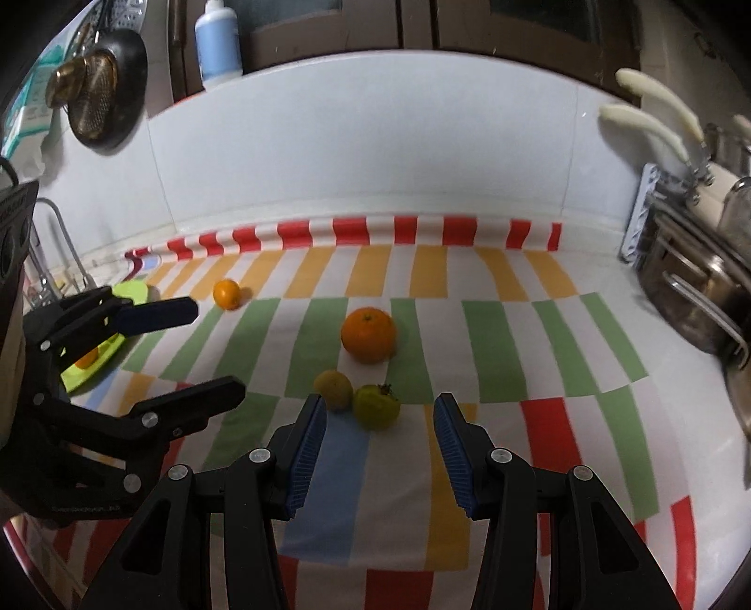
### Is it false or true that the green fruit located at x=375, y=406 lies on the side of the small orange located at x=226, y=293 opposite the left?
true

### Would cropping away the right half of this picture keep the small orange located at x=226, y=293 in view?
yes

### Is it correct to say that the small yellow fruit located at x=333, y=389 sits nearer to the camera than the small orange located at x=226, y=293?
yes

